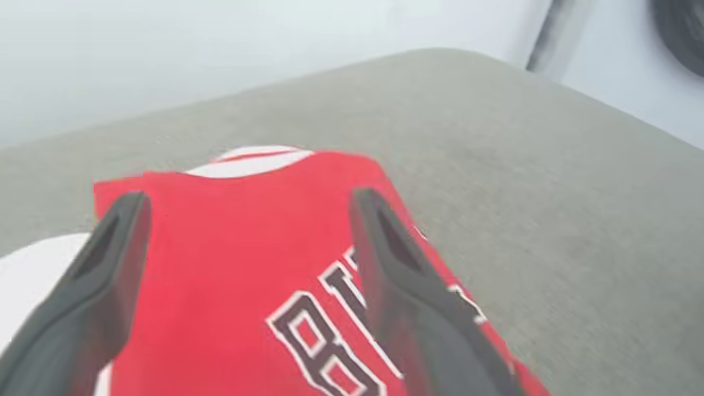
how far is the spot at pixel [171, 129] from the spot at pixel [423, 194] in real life About 8.2 inches
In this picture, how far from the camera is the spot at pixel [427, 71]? About 23.0 inches
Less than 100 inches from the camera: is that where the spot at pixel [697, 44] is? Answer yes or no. Yes
